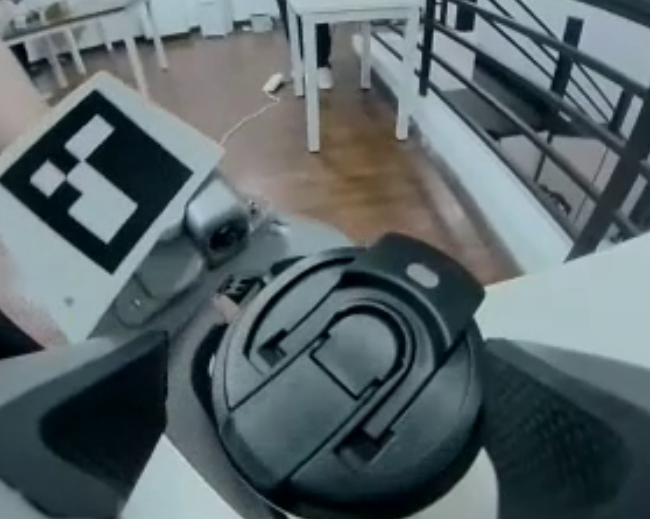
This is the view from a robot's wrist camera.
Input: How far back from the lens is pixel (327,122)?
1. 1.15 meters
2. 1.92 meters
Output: 2
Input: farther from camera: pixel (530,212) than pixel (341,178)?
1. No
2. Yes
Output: 1
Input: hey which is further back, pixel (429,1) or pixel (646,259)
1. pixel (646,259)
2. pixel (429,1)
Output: 2
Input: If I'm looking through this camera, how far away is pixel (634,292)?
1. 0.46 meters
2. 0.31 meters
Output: 2
